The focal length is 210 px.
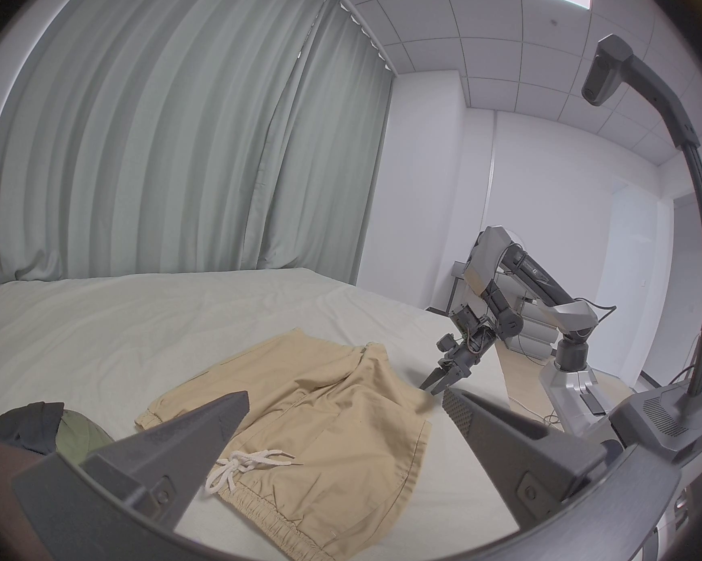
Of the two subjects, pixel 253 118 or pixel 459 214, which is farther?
pixel 459 214

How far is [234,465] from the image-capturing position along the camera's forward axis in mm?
173

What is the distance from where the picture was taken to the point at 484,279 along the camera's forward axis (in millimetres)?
425

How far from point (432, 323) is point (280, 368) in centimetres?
80.7

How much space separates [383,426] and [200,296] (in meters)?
0.771

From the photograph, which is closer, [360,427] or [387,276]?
[360,427]

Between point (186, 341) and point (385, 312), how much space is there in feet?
2.729

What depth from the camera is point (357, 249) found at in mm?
2362

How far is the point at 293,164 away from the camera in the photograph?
1.336 meters

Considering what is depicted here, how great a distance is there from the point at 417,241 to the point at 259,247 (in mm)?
1589

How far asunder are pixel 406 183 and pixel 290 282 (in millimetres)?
1717

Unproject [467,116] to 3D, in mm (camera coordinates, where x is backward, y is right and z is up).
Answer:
(-2164, 1575, 2202)

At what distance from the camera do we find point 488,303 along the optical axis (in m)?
0.425

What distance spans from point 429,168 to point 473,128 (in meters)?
1.111

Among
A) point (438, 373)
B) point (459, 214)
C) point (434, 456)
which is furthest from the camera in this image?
point (459, 214)

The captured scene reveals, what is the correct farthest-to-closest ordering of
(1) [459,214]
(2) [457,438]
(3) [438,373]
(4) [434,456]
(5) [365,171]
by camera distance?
1. (1) [459,214]
2. (5) [365,171]
3. (3) [438,373]
4. (2) [457,438]
5. (4) [434,456]

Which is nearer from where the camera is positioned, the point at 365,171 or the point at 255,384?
the point at 255,384

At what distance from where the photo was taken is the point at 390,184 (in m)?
2.201

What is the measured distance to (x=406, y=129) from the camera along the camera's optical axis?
204.6cm

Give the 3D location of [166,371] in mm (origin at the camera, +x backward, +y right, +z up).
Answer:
(-298, -359, -174)

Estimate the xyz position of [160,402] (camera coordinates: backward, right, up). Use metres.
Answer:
(-0.223, -0.301, -0.193)

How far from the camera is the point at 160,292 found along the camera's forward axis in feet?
2.024

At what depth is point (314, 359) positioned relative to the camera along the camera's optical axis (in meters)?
0.482
